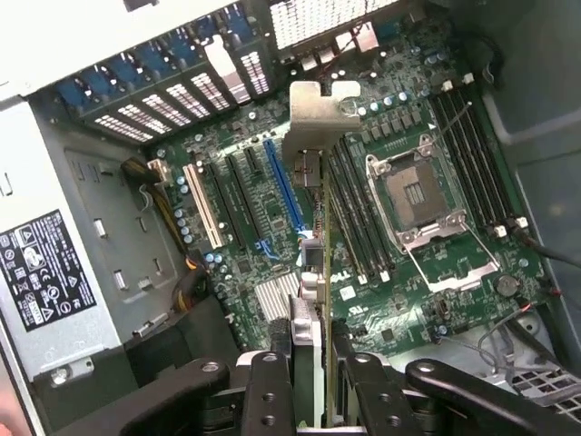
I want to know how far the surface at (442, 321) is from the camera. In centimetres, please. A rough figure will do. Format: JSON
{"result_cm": 35}

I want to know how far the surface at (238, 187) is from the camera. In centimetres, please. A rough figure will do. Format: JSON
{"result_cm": 35}

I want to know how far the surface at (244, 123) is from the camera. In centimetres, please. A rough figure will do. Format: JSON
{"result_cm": 36}

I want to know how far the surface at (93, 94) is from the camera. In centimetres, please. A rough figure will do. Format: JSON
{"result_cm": 25}

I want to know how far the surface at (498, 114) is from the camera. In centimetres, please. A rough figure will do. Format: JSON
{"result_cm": 33}

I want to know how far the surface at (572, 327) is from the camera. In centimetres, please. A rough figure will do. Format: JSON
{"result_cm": 34}

